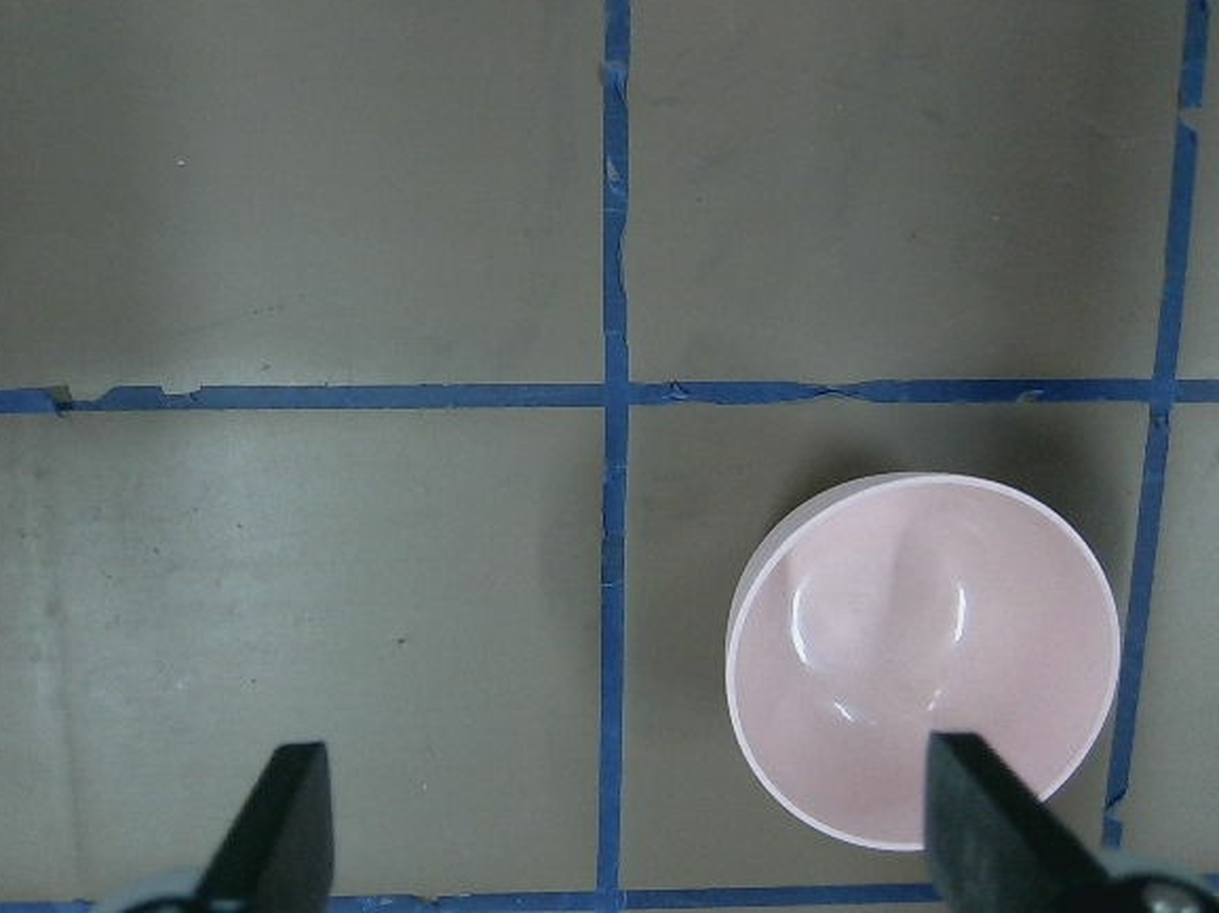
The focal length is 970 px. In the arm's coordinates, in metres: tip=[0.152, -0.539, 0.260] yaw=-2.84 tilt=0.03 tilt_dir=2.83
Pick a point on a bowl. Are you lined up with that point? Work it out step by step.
Bowl: at (916, 606)
Spot straight below the gripper: (566, 478)
Error right in the picture ≈ 0.153 m
Error up in the picture ≈ -0.060 m
Picture right, in the arm's axes = (cos(yaw), sin(yaw)) = (cos(-2.84), sin(-2.84)) = (-0.955, -0.297)
Picture up, in the arm's axes = (-sin(yaw), cos(yaw)) = (0.297, -0.955)
Move = error right · picture right + error up · picture up = 0.153 · (-0.955, -0.297) + (-0.060) · (0.297, -0.955) = (-0.164, 0.012) m
New position = tip + move = (0.152, -0.539) + (-0.164, 0.012) = (-0.012, -0.527) m
Length of the move = √((-0.164)² + 0.012²) = 0.164 m
Lined up (within 0.02 m)? 0.164 ≥ 0.02, so no
